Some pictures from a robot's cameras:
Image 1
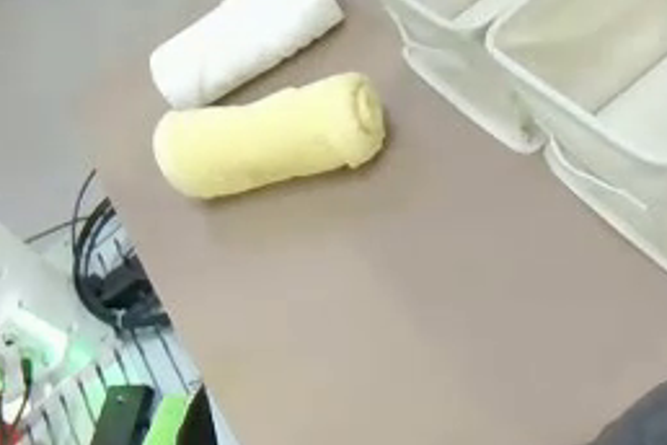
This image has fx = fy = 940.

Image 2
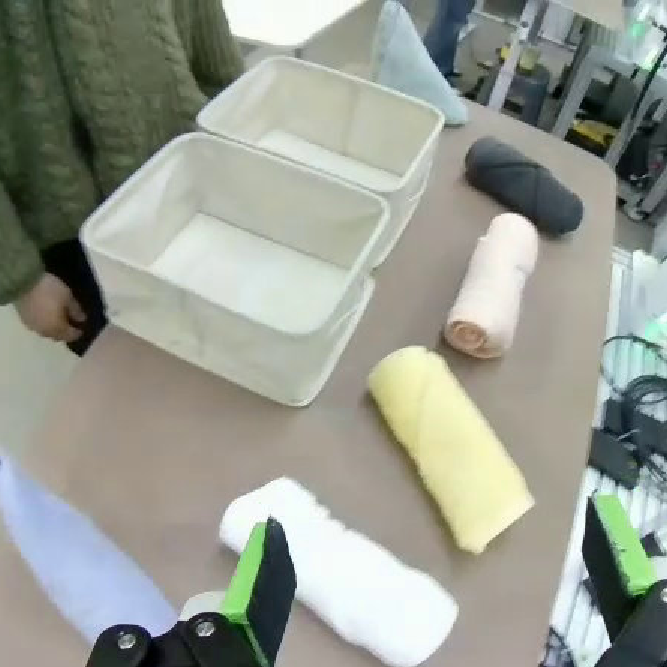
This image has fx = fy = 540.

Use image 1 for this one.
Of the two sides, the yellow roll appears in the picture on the left.
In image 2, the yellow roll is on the right.
